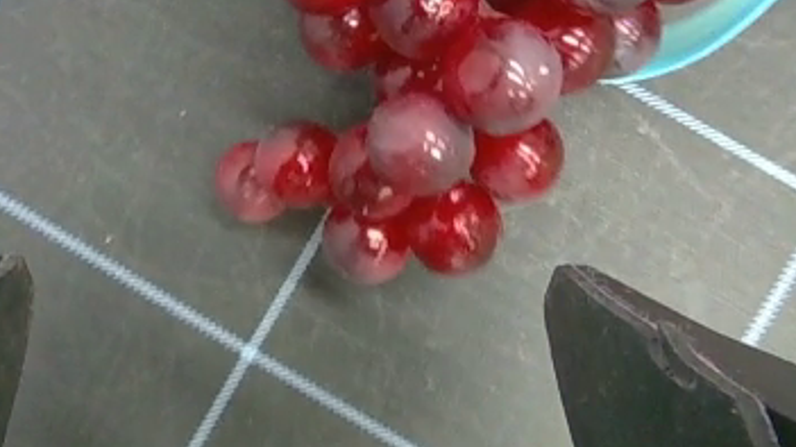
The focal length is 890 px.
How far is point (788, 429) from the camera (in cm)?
7.9
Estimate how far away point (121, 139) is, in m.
0.235
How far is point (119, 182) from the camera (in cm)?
23.5
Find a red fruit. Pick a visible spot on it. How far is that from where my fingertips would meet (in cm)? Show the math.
Where the fingertips would meet: pixel (288, 284), depth ≈ 14.9 cm
Red fruit: pixel (454, 228), depth ≈ 18.5 cm
Forward = object depth − fingertip depth = 18.5 − 14.9 = 3.6 cm
Right of the fingertips ≈ 3.4 cm
Down from the fingertips ≈ -0.7 cm
Distance = √(forward² + right² + down²) = √(3.6² + 3.4² + (-0.7)²) = 5.0 cm
